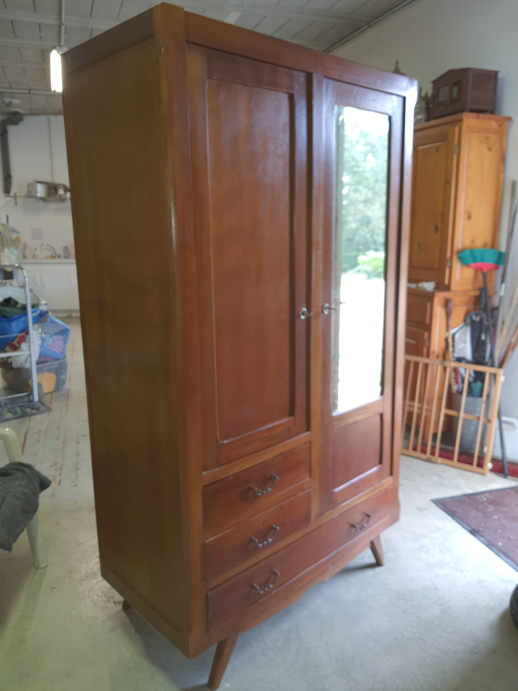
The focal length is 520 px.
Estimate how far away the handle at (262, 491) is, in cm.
162.0
